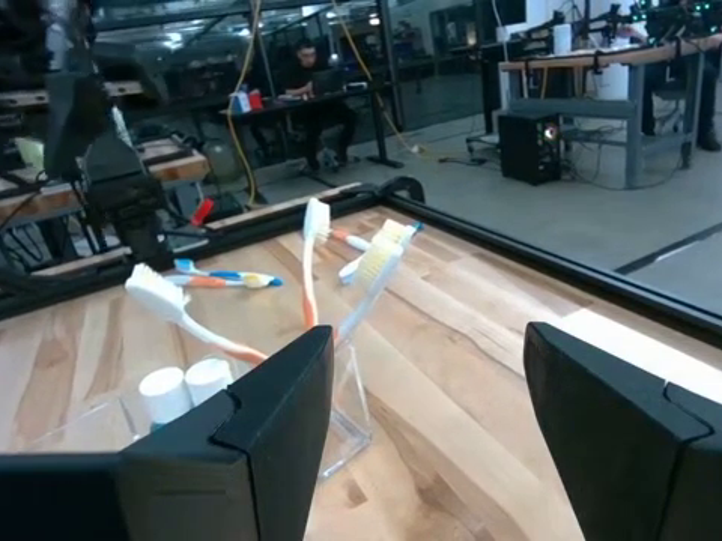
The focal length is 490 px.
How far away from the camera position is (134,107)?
16.83 inches

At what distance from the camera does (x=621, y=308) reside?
1.348ft

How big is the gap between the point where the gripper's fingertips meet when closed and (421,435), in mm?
235

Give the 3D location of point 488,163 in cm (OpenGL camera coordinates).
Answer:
(114.1, 96.4, -431.2)

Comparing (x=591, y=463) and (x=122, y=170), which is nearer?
(x=591, y=463)

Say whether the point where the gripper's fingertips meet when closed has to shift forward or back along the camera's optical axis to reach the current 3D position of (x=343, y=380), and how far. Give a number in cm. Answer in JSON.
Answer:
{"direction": "forward", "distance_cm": 28.6}

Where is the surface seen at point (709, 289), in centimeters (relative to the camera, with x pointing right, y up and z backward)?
(143.7, -7.7, -191.7)

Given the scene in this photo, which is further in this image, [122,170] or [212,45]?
[212,45]

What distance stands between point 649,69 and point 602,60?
389mm

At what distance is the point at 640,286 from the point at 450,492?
26.0 cm

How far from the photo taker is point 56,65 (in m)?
0.384

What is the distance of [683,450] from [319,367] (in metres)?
0.057

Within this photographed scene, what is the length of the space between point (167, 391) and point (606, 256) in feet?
8.091

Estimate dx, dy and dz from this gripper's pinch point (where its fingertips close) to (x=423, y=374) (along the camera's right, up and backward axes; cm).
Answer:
(3.2, -6.4, -27.4)

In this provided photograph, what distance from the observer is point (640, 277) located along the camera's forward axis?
2094 mm

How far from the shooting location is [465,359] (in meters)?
0.389

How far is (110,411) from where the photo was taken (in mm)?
418

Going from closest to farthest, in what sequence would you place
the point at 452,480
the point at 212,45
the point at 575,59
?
1. the point at 452,480
2. the point at 575,59
3. the point at 212,45

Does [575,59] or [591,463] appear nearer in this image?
[591,463]

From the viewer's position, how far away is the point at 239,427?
0.210ft

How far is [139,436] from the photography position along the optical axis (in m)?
0.381

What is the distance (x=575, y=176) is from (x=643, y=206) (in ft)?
2.456

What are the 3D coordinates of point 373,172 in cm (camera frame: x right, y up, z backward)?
(12.7, 92.3, -458.4)

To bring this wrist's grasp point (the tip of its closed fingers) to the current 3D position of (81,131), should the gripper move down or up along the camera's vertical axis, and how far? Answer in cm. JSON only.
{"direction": "up", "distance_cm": 12.6}

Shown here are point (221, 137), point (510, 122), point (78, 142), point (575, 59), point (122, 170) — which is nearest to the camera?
point (78, 142)

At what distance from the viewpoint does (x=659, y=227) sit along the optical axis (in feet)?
8.271
